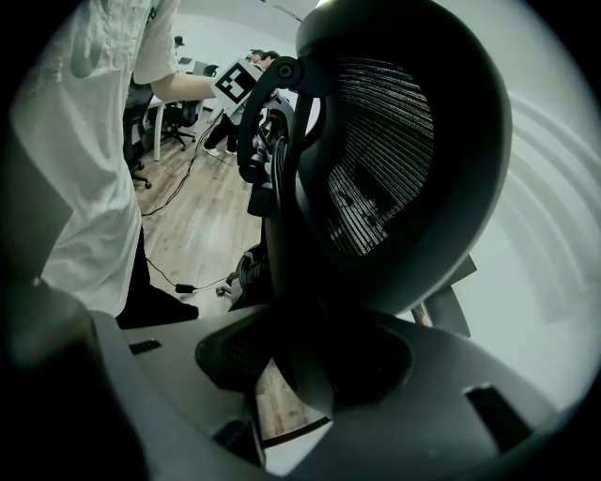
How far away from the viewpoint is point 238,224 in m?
1.328

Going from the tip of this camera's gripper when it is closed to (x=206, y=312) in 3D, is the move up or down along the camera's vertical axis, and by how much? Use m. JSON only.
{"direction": "down", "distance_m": 0.433}

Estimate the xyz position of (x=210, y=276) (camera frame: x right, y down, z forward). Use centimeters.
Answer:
(-67.5, 27.9, 92.6)

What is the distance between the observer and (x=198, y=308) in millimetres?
757

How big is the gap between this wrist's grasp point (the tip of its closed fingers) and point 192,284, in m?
1.071

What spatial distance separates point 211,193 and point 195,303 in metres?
1.137

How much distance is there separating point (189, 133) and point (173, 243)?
204.9 centimetres

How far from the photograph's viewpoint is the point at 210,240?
1079mm

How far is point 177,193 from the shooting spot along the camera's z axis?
3.634ft

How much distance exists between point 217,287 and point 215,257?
23.9 centimetres

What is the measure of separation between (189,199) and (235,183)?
63.1 cm

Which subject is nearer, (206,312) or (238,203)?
(206,312)

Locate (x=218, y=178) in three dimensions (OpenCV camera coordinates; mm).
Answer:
(-1039, -753, 1531)

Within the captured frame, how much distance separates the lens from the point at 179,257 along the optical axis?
2.810 feet

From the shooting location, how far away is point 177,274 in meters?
0.790

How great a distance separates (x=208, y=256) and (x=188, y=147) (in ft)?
5.878

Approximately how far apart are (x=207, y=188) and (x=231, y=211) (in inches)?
16.66

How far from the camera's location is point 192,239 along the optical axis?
38.83 inches

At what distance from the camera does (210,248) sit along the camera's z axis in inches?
41.03

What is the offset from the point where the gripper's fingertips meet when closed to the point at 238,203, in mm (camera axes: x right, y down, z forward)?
(-703, -451, 1383)

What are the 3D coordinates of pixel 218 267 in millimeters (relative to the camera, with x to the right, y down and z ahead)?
(-651, 220, 998)

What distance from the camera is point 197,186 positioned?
129.1 centimetres
